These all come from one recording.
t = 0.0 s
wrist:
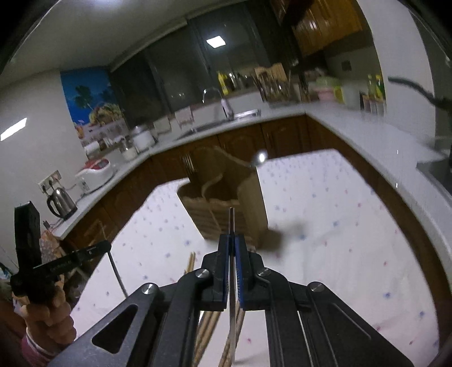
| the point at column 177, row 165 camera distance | 1518 mm. |
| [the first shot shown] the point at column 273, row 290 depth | 65 mm. |
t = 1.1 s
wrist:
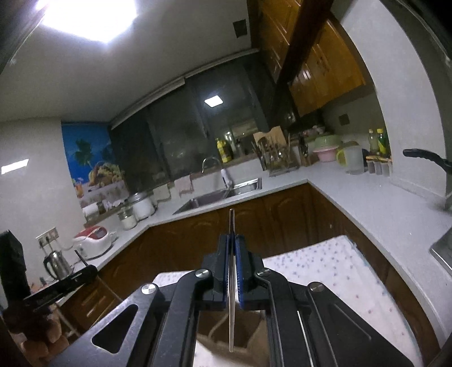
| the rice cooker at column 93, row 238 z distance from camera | 934 mm. |
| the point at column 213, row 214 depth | 1331 mm. |
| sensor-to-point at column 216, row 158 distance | 1694 mm. |
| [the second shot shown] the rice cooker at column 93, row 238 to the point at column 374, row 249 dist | 1519 mm. |
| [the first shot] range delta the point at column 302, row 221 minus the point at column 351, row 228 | 68 mm. |
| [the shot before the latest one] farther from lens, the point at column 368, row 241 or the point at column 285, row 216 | The point at column 285, row 216. |
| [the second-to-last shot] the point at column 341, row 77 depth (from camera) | 1102 mm. |
